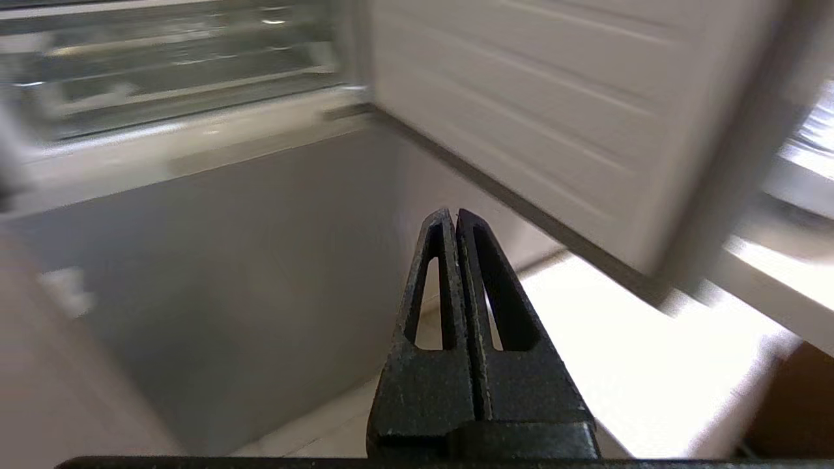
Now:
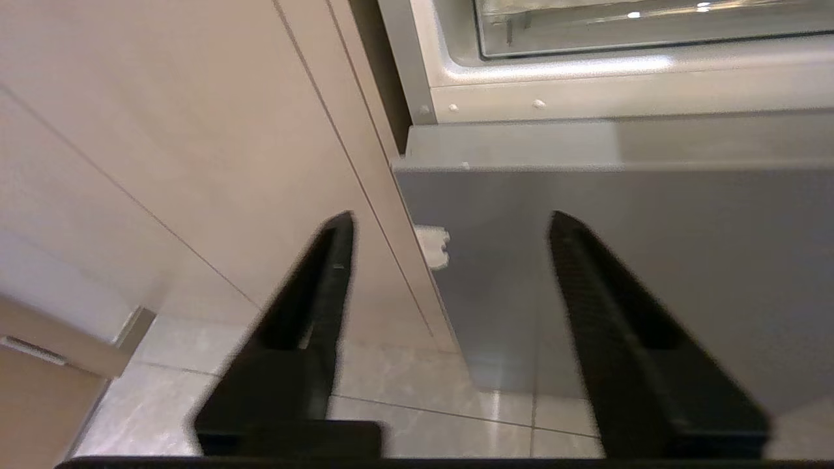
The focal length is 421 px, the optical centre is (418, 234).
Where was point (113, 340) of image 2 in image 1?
out of view
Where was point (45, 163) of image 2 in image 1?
out of view
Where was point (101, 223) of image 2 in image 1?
out of view
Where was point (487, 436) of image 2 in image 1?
out of view
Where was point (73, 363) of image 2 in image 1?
out of view
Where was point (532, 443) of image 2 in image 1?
out of view
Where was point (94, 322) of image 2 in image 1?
out of view
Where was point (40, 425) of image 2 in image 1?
out of view
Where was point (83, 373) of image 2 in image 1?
out of view
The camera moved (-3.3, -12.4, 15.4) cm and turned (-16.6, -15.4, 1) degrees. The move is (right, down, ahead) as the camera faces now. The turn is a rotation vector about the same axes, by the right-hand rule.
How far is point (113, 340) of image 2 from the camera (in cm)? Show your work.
Match in image 1: out of view, so can't triangulate
Estimated depth ≈ 123.3 cm
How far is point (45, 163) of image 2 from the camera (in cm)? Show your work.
Match in image 1: out of view, so can't triangulate
Estimated depth ≈ 67.4 cm
